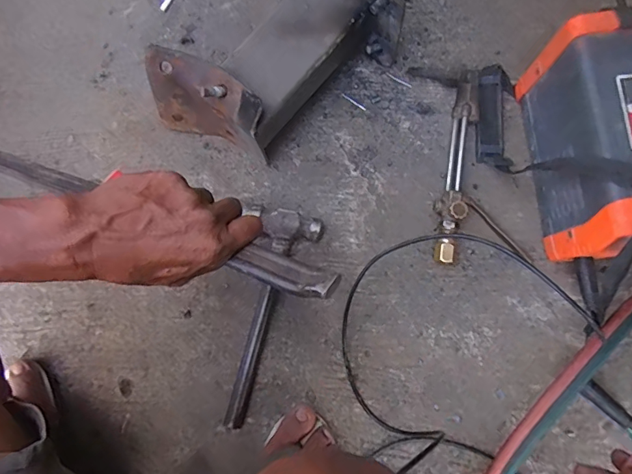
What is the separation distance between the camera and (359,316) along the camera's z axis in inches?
23.15

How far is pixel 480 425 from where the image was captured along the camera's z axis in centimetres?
55.6

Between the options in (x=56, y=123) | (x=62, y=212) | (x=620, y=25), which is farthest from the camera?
(x=56, y=123)

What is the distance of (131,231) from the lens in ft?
1.048

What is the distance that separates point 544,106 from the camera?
0.537m

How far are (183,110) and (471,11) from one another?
441 millimetres

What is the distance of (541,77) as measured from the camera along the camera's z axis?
54.2 cm

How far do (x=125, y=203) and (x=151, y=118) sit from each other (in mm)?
378

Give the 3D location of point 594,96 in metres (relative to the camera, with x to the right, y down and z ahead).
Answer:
(0.281, -0.142, 0.443)

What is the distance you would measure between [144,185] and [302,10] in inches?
14.43

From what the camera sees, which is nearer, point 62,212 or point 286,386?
point 62,212

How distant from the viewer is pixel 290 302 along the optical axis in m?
0.593

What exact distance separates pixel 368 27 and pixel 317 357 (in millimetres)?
433

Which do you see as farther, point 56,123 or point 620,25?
point 56,123

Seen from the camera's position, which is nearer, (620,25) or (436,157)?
(620,25)

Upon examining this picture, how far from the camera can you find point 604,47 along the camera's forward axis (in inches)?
17.77

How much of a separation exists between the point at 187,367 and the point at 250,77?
0.374m

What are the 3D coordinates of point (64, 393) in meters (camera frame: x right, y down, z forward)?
(-0.317, 0.196, 0.598)

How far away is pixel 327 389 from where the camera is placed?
1.896 ft

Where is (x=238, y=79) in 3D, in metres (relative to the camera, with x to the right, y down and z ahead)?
(-0.095, -0.196, 0.555)

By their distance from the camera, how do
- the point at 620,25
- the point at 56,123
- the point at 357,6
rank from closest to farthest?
the point at 620,25, the point at 357,6, the point at 56,123

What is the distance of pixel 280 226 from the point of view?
1.889ft

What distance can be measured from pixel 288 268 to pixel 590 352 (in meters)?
0.368
